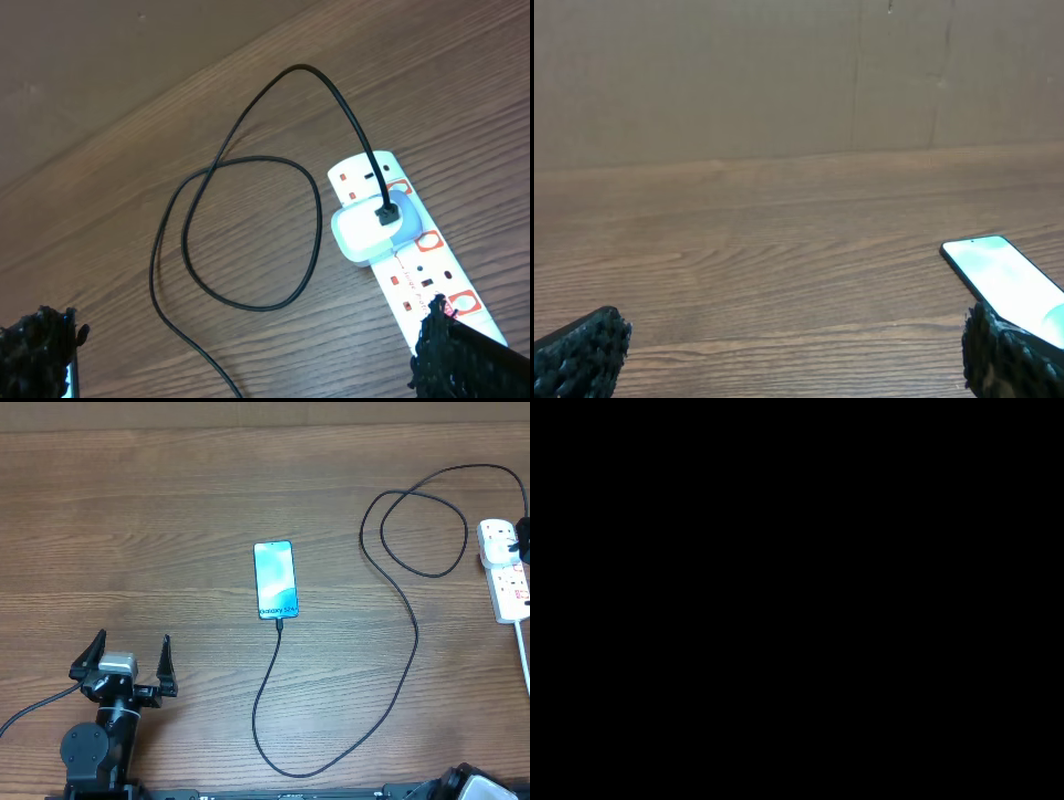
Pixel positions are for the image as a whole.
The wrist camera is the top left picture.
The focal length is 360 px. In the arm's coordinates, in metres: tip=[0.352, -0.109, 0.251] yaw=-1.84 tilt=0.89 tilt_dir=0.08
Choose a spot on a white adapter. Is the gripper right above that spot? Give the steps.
White adapter: pixel (368, 227)
Where the gripper would land: (363, 342)
Error right in the image ≈ 0.020 m
Error up in the image ≈ 0.088 m
Image right, in the arm's axes = (cos(yaw), sin(yaw)) = (cos(-1.84), sin(-1.84)) = (-0.266, -0.964)
Image up, in the arm's axes = (-sin(yaw), cos(yaw)) = (0.964, -0.266)
Move = error right · image right + error up · image up = 0.020 · (-0.266, -0.964) + 0.088 · (0.964, -0.266) = (0.080, -0.043) m
Target = tip + move = (0.352, -0.109) + (0.080, -0.043) = (0.432, -0.152) m
Distance to move = √(0.080² + (-0.043)²) = 0.091 m
Lined up (within 0.02 m)? 0.091 ≥ 0.02, so no
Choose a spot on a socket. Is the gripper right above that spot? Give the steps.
Socket: pixel (417, 260)
Where the gripper would land: (363, 342)
Error right in the image ≈ 0.054 m
Error up in the image ≈ 0.065 m
Image right, in the arm's axes = (cos(yaw), sin(yaw)) = (cos(-1.84), sin(-1.84)) = (-0.266, -0.964)
Image up, in the arm's axes = (-sin(yaw), cos(yaw)) = (0.964, -0.266)
Move = error right · image right + error up · image up = 0.054 · (-0.266, -0.964) + 0.065 · (0.964, -0.266) = (0.048, -0.069) m
Target = tip + move = (0.352, -0.109) + (0.048, -0.069) = (0.400, -0.178) m
Distance to move = √(0.048² + (-0.069)²) = 0.084 m
Lined up (within 0.02 m)? 0.084 ≥ 0.02, so no
